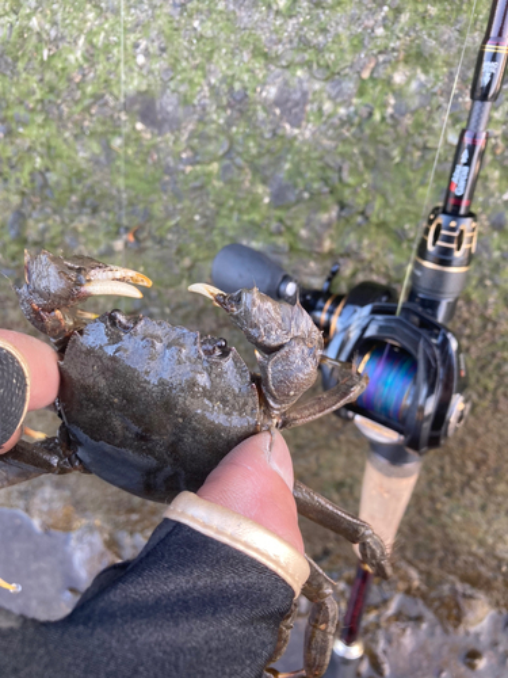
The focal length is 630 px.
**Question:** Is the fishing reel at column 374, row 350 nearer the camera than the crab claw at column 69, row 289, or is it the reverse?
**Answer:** The crab claw.

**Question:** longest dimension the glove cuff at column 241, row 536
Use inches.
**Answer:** Around 1 in.

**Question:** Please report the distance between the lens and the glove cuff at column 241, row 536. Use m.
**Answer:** Around 0.12 m.

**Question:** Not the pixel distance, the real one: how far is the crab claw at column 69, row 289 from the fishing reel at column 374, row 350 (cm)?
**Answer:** Around 9 cm.

